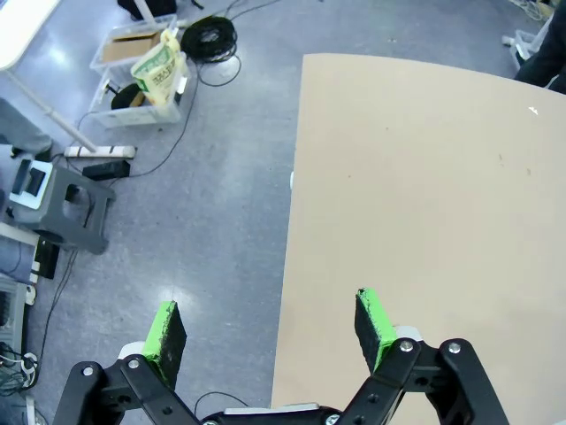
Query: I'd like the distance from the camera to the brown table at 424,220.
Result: 16.1 in
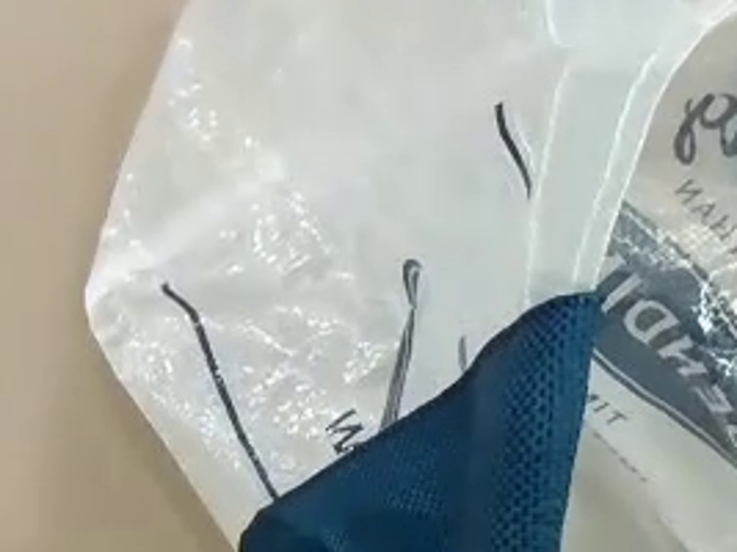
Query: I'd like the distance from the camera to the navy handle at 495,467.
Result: 5.0 in
